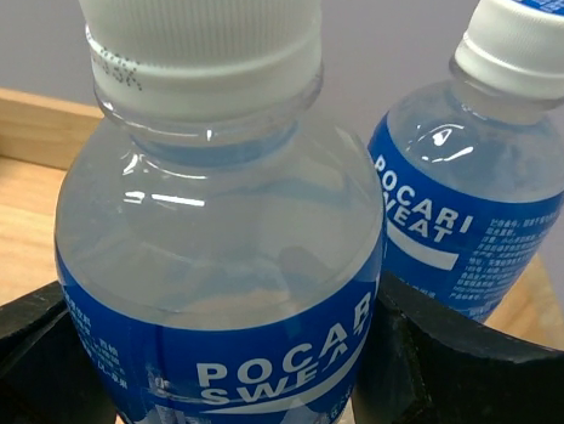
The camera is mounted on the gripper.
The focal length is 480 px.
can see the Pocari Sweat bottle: True.
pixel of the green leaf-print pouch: Not in view.
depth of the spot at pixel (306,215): 75 mm.
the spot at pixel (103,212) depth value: 75 mm.
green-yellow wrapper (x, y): No green-yellow wrapper in this image.
